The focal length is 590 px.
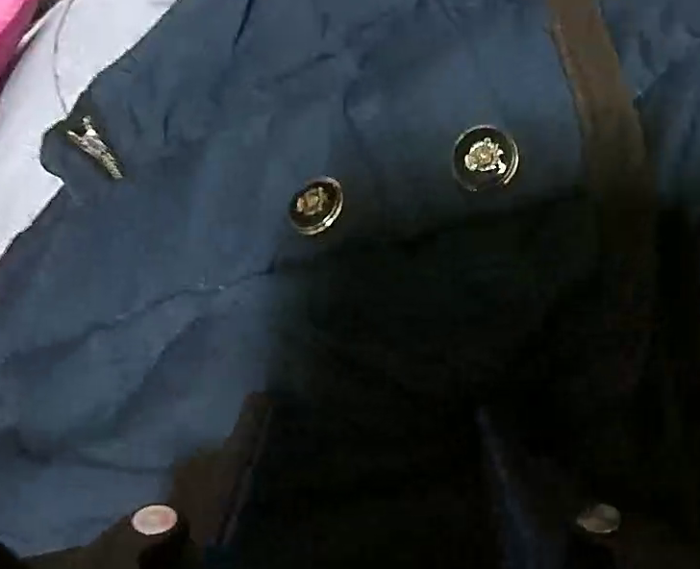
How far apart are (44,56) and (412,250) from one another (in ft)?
1.610

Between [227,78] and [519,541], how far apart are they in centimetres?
22.3

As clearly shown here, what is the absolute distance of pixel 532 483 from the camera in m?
0.088

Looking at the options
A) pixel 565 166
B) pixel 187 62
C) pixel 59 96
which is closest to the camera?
pixel 565 166

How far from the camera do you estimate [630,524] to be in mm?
75

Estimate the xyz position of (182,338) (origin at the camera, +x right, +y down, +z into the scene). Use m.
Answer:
(-0.045, 0.015, 0.156)

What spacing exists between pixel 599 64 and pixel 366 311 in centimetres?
7.2

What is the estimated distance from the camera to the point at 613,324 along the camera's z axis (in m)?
0.103

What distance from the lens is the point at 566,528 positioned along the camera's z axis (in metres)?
0.077

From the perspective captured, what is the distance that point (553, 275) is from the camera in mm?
109

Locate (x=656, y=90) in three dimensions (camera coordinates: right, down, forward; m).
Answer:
(0.062, -0.039, 0.104)

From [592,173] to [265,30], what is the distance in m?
0.178

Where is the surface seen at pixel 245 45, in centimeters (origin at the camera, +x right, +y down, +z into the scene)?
(-4.6, -10.4, 24.3)

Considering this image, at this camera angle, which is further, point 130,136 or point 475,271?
point 130,136

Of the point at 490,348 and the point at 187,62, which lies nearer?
the point at 490,348

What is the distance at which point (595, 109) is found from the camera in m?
0.108

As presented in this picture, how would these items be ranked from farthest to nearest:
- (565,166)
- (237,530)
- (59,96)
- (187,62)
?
(59,96)
(187,62)
(565,166)
(237,530)

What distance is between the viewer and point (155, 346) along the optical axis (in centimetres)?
16.1

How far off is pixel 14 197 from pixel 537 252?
513 mm

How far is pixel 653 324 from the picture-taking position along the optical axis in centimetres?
9.9

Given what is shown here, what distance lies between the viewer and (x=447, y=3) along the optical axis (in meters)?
0.174

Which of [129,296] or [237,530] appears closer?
[237,530]

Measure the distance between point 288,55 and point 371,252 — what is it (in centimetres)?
12.9
